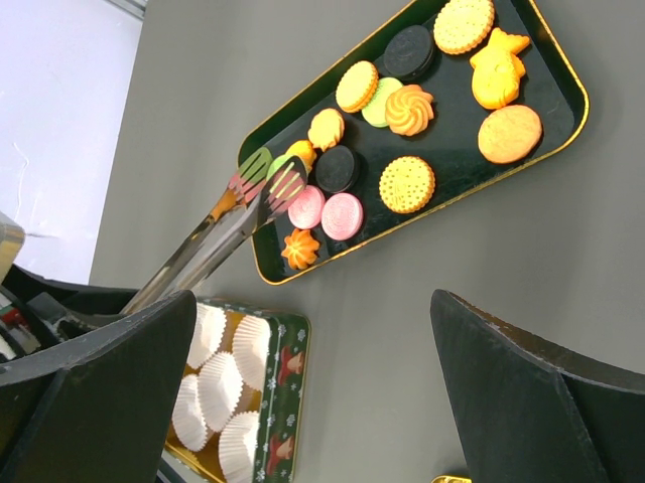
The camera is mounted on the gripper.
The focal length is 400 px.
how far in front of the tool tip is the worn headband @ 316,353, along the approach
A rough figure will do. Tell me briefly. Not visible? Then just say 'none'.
none

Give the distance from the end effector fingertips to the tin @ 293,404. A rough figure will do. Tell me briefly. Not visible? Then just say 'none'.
The tin @ 293,404 is 26 cm away.

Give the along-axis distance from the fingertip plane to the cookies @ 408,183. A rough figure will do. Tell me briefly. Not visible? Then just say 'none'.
Approx. 17 cm.

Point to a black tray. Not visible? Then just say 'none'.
564,75

